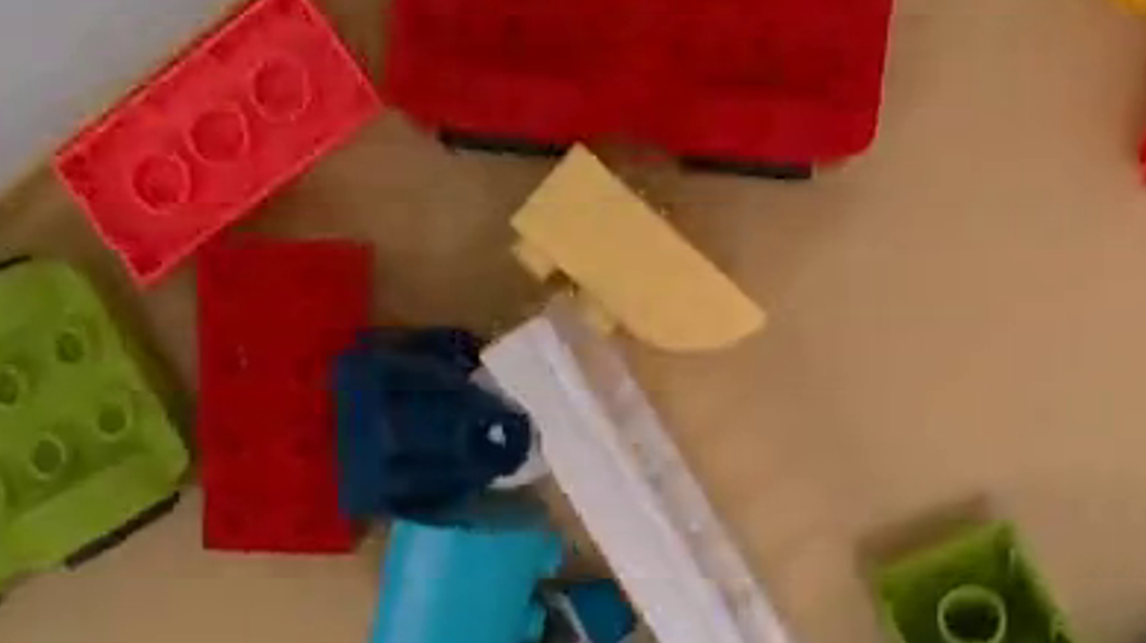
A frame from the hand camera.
If the small green block near (982, 635) gets towed away from the middle of the image, which side goes last, right or left?
Left.
Would the small green block near (982, 635) sit on the left once the photo is rotated through 180 degrees?
Yes.
